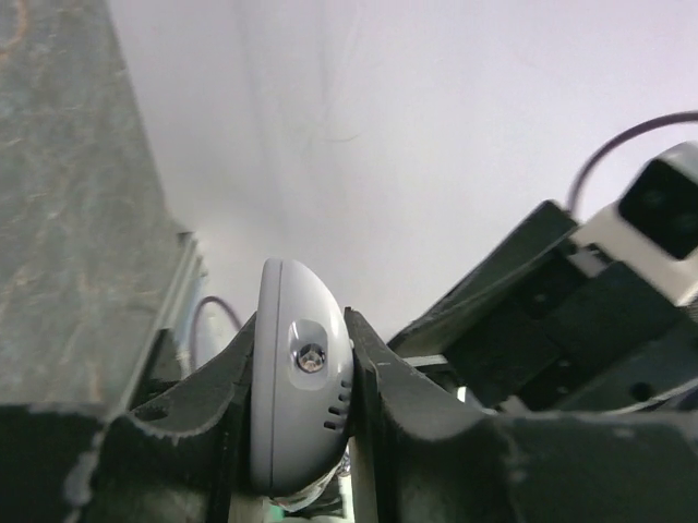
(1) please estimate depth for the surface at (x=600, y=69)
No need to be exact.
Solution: 0.63 m or so.
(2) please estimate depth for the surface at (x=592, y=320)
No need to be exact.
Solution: 0.23 m or so.
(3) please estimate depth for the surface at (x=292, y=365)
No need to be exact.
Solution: 0.08 m or so.
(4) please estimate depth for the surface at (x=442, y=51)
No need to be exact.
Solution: 0.60 m or so.
